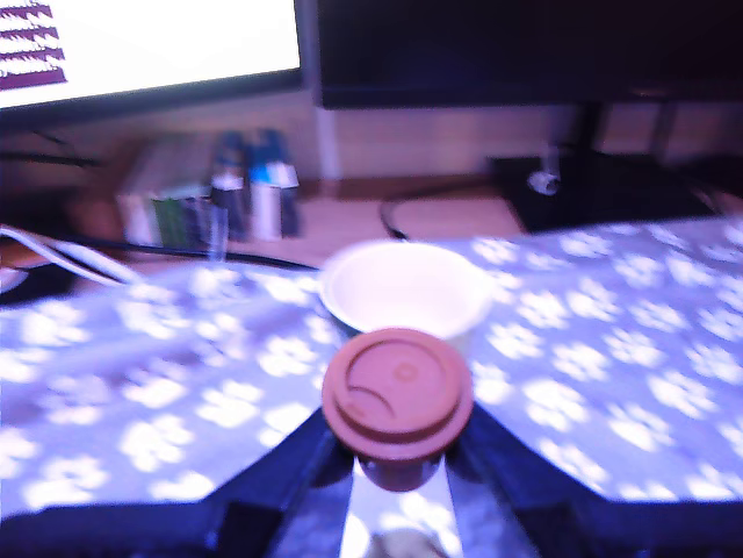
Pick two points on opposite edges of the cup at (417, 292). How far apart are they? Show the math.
Real span ~ 8.7 cm
Edge pixels: (320, 272), (490, 307)
Span in the image = sqrt((490 - 320)**2 + (307 - 272)**2) = 174 px
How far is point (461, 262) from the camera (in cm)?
28.0
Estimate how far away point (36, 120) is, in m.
0.344
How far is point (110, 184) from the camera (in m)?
0.434
